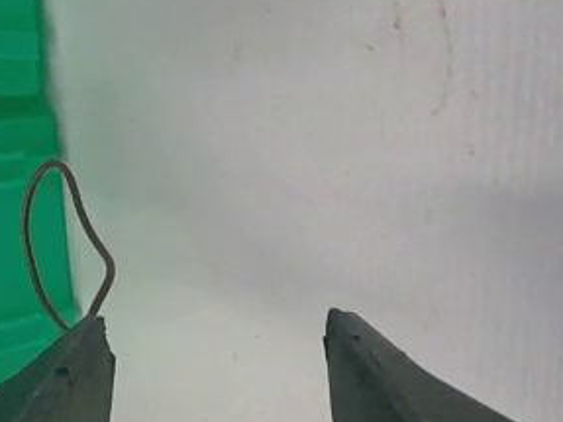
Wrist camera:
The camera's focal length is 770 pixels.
[request] If you measured from the camera, would the point at <442, 101> or the point at <95, 222> be closer?
[reply] The point at <442, 101> is in front.
[request] How big is the depth gap between the point at <8, 126> and the point at <310, 226>?
[reply] 11.9 cm more distance.
[request] How far from the camera would you say the point at <410, 299> is?
[reply] Roughly 24.8 cm from the viewpoint.
